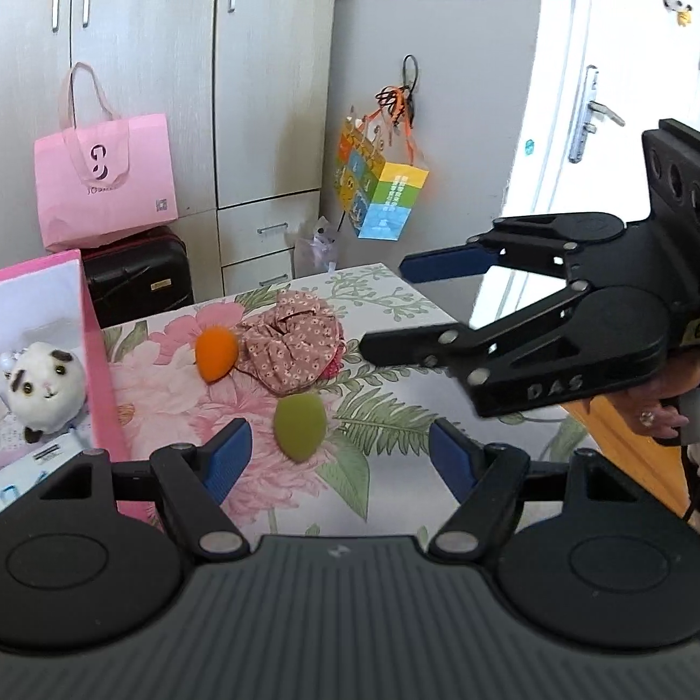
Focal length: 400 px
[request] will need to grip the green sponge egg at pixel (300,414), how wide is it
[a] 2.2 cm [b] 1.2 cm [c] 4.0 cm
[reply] [c] 4.0 cm
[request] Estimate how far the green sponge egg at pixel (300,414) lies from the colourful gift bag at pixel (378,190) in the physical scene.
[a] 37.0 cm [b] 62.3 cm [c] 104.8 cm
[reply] [b] 62.3 cm
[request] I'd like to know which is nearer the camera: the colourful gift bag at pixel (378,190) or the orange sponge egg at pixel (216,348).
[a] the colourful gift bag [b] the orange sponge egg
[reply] [b] the orange sponge egg
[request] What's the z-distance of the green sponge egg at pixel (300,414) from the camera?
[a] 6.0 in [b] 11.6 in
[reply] [b] 11.6 in
